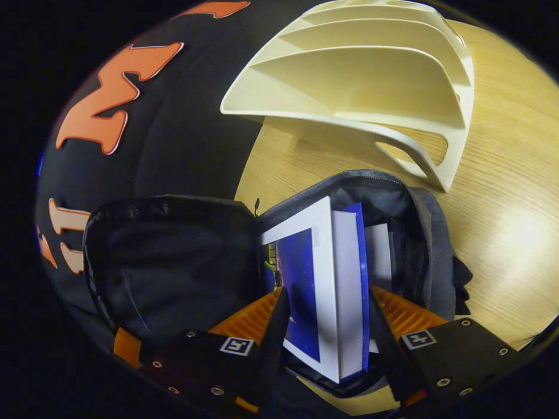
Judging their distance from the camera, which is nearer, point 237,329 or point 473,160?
point 237,329

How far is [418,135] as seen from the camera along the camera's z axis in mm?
192

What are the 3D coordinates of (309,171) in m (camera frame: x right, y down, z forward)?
(0.058, -0.086, 0.376)

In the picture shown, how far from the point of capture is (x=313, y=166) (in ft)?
1.208

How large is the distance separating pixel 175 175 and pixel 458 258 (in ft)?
2.144

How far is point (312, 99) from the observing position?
0.869 ft

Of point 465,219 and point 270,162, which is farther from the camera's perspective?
point 270,162

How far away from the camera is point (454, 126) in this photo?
14.5 centimetres

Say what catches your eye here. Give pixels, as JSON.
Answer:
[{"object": "book", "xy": [322, 286]}, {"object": "schoolbag", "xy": [172, 262]}]

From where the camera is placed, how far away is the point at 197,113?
44.4 centimetres

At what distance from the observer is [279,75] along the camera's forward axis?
21.2 cm

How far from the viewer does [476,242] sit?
12.8 cm

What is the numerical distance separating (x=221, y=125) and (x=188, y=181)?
211 mm

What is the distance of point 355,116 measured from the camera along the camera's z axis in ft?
0.895

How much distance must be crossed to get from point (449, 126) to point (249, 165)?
0.547m

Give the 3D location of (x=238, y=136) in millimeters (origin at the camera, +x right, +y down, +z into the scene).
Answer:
(-137, -254, 552)

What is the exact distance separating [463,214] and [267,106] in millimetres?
308

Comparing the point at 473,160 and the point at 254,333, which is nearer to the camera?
the point at 254,333
